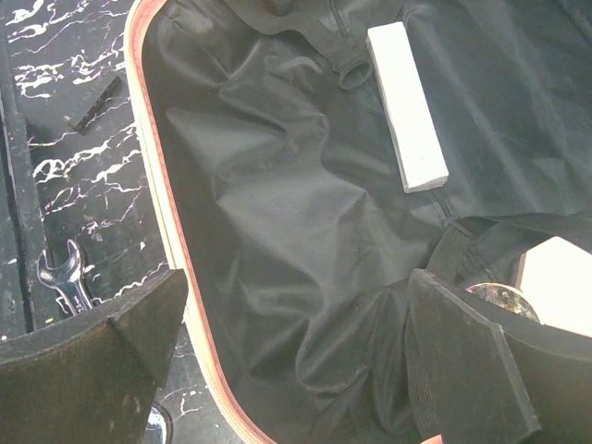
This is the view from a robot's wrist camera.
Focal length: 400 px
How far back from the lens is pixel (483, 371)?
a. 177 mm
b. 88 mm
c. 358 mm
b
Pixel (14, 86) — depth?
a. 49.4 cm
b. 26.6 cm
a
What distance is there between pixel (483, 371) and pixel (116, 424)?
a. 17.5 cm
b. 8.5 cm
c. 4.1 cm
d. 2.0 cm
b
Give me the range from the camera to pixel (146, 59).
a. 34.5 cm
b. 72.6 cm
a
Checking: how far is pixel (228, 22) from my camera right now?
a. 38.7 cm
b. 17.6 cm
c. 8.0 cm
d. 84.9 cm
a
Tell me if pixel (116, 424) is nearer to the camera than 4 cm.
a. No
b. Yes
a
